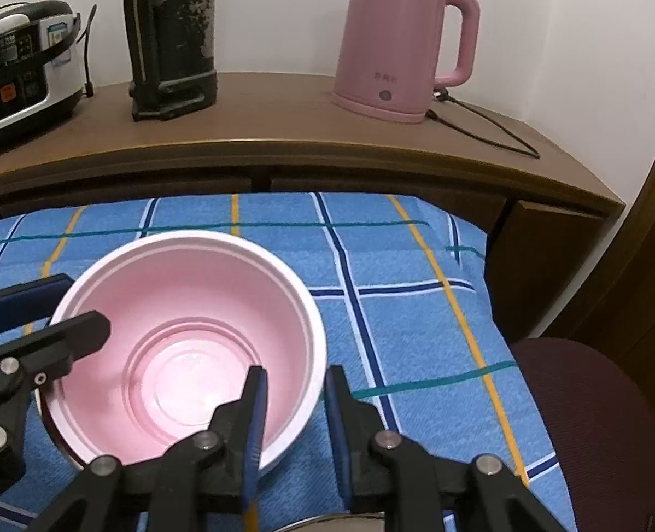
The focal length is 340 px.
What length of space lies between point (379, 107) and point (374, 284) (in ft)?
0.908

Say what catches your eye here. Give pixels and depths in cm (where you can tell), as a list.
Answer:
- dark red chair (596, 438)
- pink kettle (399, 44): 35.7 cm
- black flask (170, 22): 26.5 cm
- rice cooker (11, 71)
- wooden sideboard (246, 148): 30.9 cm

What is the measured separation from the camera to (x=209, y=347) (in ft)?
0.539

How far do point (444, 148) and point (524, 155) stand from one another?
209 millimetres

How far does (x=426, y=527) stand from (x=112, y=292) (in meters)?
0.155

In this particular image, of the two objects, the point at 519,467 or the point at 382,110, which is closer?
the point at 519,467

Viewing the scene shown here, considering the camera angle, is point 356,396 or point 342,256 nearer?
point 356,396

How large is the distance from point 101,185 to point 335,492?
0.347 metres

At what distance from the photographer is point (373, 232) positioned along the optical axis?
29.1 centimetres

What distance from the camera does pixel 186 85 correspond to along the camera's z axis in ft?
1.068

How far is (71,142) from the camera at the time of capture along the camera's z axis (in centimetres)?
28.5

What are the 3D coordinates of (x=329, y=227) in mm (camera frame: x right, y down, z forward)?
(2, -33, 290)

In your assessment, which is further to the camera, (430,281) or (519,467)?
(430,281)

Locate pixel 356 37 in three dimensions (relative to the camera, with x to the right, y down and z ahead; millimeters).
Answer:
(48, -306, 371)

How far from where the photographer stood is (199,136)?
0.304 meters

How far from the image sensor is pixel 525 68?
2.137 feet

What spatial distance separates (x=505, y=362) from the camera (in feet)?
0.688

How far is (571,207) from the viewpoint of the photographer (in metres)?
0.464
